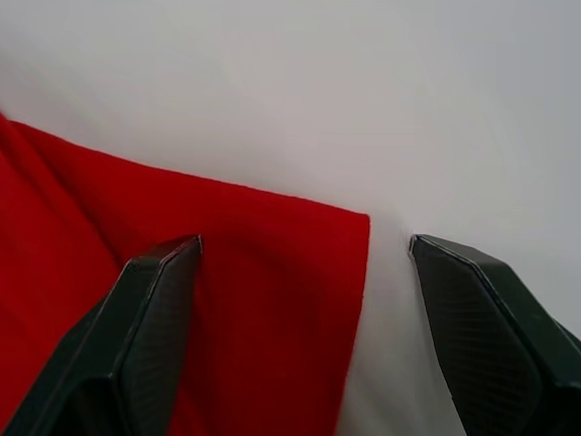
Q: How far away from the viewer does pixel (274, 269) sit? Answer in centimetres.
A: That's 9.8 cm.
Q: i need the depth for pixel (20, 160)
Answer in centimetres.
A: I'd estimate 10.8 cm.
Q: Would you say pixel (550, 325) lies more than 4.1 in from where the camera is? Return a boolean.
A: false
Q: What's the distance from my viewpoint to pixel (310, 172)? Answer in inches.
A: 4.3 in or so.
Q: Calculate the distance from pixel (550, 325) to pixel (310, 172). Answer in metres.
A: I get 0.065 m.
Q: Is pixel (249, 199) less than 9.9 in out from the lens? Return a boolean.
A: true
